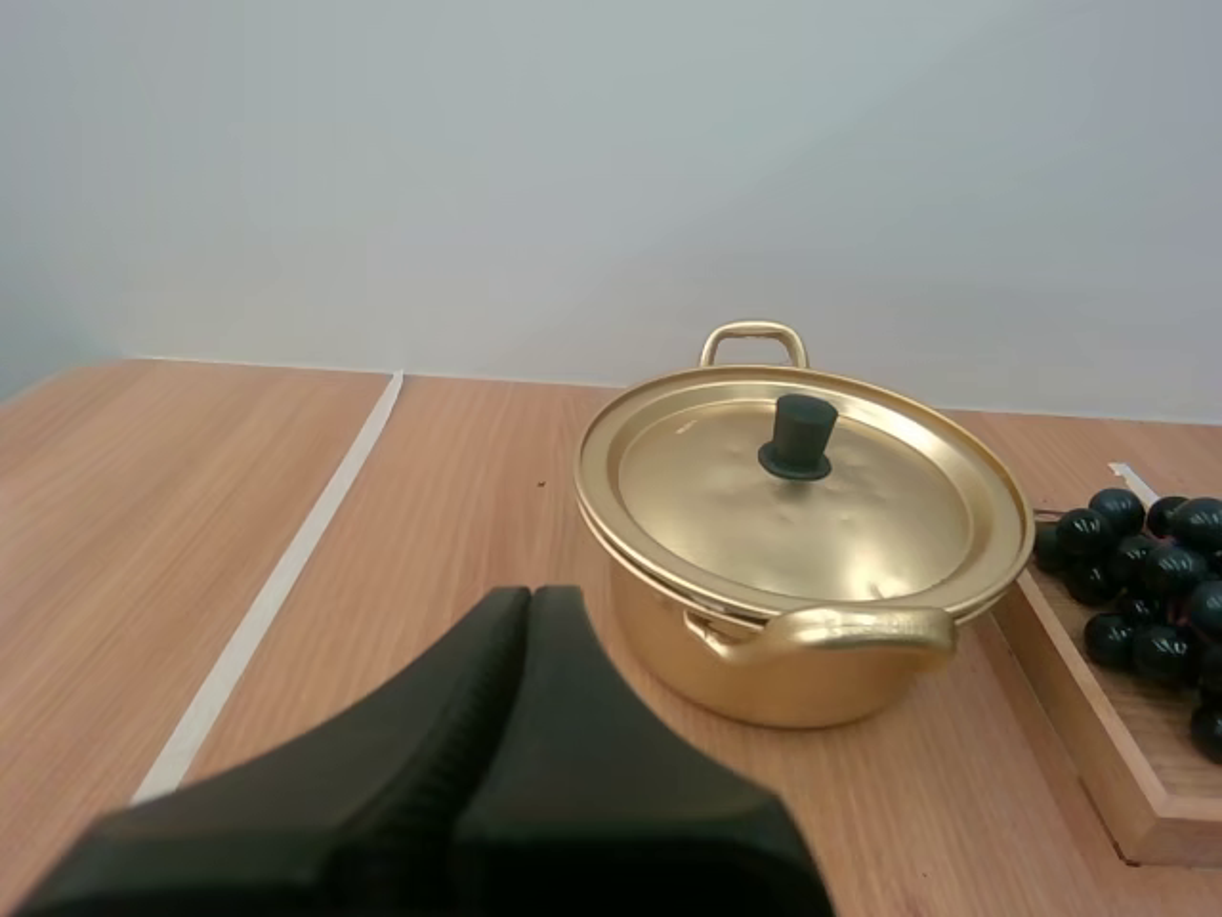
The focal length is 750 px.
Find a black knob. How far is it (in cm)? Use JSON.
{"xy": [800, 436], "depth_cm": 27.6}
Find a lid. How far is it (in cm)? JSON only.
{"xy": [802, 501], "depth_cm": 27.1}
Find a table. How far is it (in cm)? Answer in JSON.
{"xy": [231, 497], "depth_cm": 37.6}
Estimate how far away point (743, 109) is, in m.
0.409
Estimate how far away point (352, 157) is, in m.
0.427
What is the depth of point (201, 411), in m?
0.447
